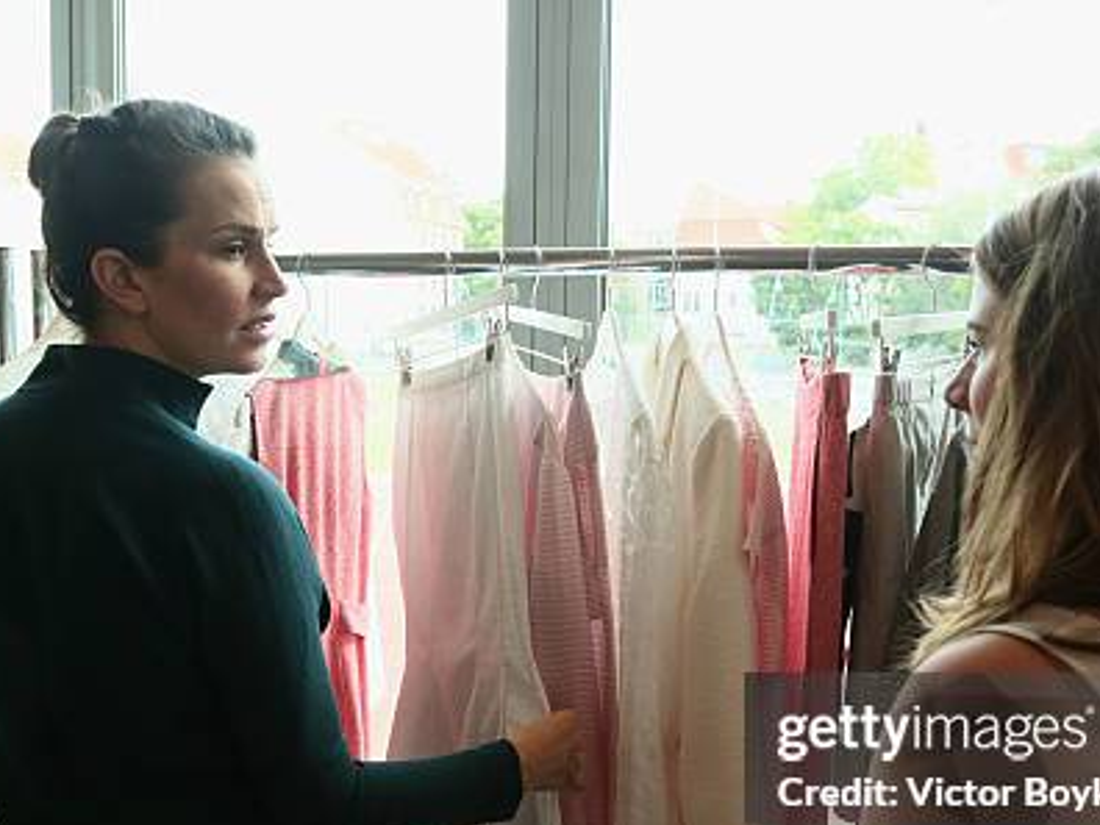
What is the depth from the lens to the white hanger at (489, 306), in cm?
154.8
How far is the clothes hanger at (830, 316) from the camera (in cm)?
144.9
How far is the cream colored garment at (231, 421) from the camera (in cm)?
174.3
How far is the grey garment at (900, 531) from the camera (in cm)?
143.4
